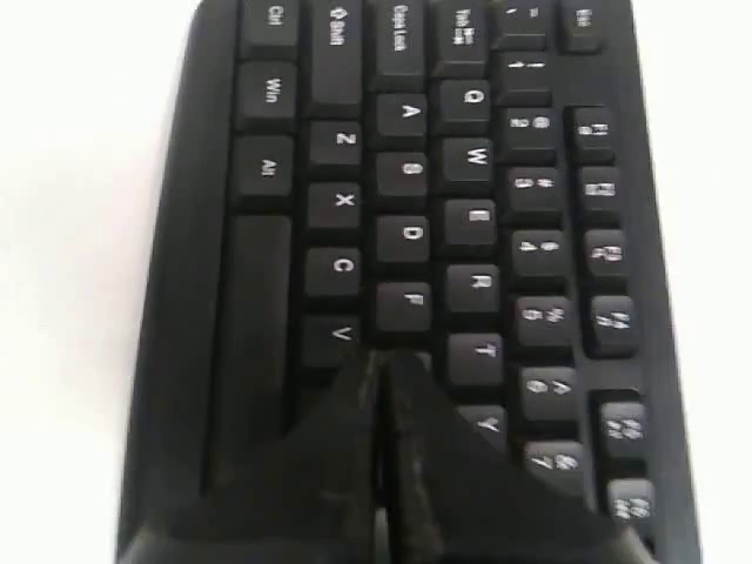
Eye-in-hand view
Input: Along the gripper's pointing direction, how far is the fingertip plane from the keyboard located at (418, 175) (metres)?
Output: 0.06
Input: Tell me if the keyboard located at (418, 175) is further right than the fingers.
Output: yes
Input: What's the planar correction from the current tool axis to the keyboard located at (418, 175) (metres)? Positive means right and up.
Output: [0.01, 0.04]
